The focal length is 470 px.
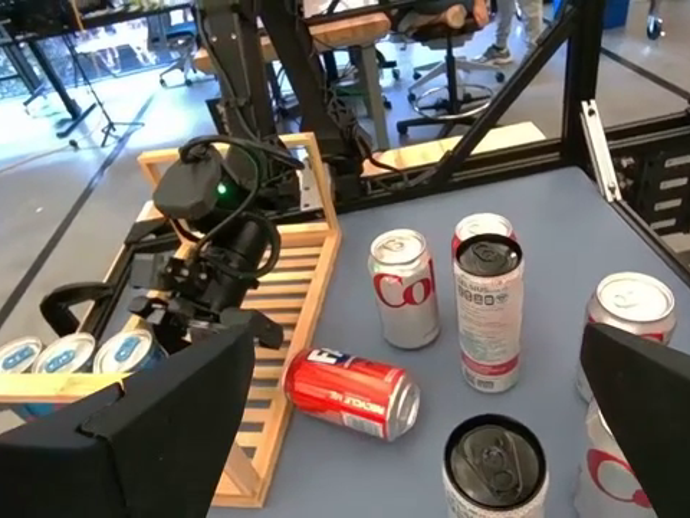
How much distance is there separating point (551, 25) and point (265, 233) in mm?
503

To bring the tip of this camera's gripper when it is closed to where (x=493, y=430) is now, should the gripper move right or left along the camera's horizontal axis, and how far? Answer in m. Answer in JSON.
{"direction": "right", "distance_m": 0.067}

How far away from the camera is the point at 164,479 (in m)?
0.072

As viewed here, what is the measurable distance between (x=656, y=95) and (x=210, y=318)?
3.072 metres

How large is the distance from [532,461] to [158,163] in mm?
549

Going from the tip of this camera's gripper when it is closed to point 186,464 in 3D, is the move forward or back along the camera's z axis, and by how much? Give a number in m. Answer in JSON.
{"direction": "back", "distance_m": 0.030}

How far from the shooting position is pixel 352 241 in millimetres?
678

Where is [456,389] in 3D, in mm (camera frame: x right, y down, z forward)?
(109, 127, 448)

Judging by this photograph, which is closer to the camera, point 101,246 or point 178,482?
point 178,482

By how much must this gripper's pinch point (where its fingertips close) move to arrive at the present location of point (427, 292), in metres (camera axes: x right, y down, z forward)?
(0.065, 0.013, 0.350)

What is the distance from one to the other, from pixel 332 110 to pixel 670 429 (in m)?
0.627

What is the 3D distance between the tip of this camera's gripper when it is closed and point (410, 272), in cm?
33.0

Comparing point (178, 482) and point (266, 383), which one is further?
point (266, 383)

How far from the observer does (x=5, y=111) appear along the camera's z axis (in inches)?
156.56

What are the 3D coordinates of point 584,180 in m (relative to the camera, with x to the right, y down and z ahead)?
(0.367, -0.120, 0.689)

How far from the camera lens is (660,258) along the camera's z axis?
532 mm

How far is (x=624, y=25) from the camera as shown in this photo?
361.2 centimetres

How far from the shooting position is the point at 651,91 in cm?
264.2

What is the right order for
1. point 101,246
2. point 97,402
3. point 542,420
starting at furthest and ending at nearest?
point 101,246
point 542,420
point 97,402

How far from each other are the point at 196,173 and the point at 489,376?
1.080ft

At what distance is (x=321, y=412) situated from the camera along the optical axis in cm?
40.9

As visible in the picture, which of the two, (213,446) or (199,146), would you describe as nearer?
(213,446)

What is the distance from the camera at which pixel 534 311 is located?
0.507 m

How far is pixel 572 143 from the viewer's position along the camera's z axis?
0.716m

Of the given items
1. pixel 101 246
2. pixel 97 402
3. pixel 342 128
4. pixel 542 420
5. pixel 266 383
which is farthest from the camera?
pixel 101 246

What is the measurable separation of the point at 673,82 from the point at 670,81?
0.032 m

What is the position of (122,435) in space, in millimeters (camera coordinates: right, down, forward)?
(-29, 23, 62)
